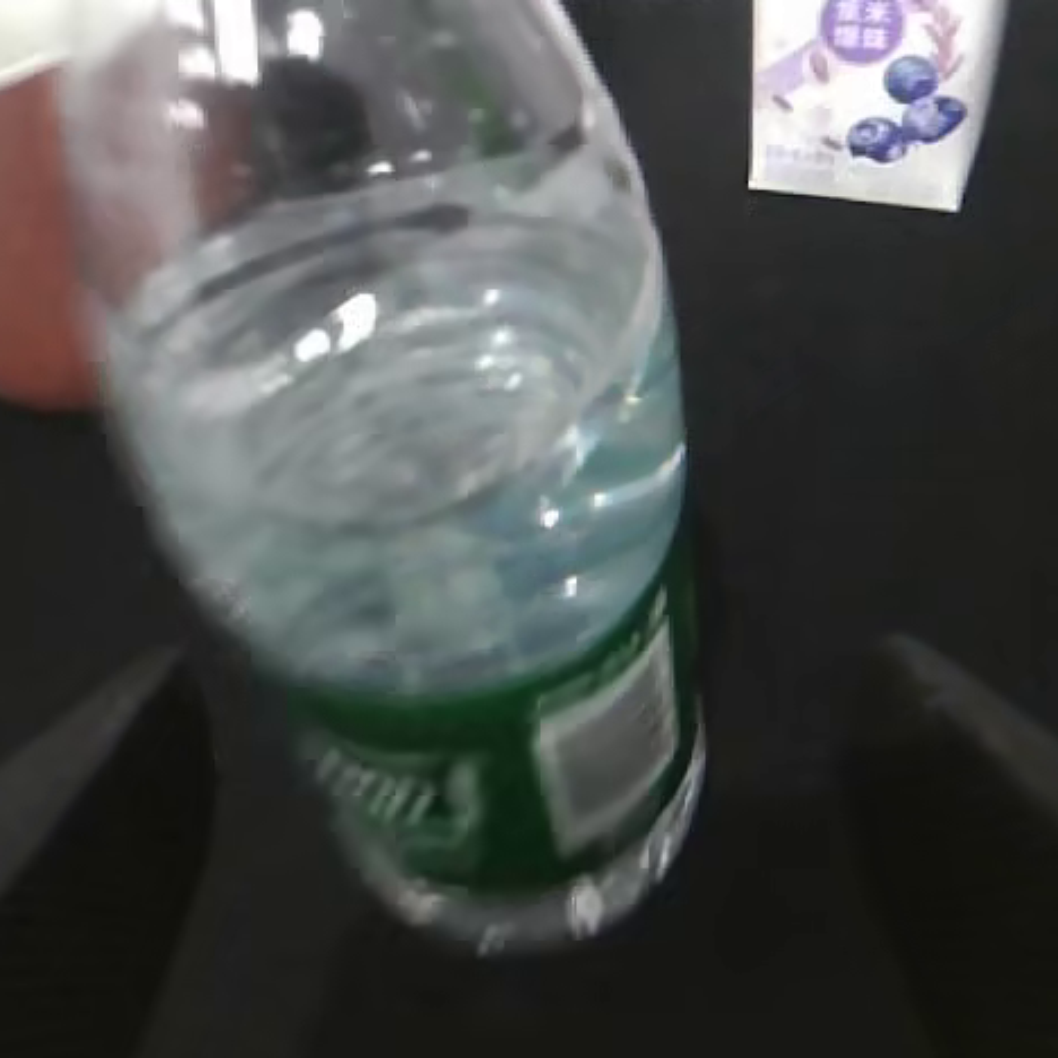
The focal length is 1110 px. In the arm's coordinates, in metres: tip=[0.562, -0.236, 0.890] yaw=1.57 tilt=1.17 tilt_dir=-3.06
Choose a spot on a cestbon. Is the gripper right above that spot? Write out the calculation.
Cestbon: pixel (428, 521)
Where the gripper would land: (534, 734)
Error right in the image ≈ -0.004 m
Error up in the image ≈ 0.005 m
Image right, in the arm's axes = (cos(yaw), sin(yaw)) = (cos(1.57), sin(1.57)) = (0.001, 1.000)
Image up, in the arm's axes = (-sin(yaw), cos(yaw)) = (-1.000, 0.001)
Move = error right · image right + error up · image up = -0.004 · (0.001, 1.000) + 0.005 · (-1.000, 0.001) = (-0.005, -0.004) m
Goal = tip + move = (0.562, -0.236) + (-0.005, -0.004) = (0.557, -0.240) m
Distance to move = √((-0.005)² + (-0.004)²) = 0.006 m
Lined up (within 0.02 m)? 0.006 < 0.02, so yes
